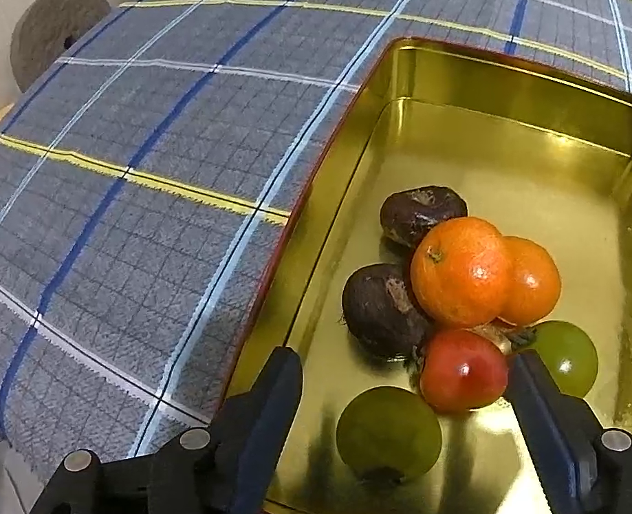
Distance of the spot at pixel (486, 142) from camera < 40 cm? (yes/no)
Yes

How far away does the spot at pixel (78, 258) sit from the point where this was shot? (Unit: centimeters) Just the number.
22.6

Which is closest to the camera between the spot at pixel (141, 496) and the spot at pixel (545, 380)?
spot at pixel (141, 496)

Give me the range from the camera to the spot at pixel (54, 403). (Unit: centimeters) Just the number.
18.3

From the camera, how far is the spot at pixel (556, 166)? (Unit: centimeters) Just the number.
21.1

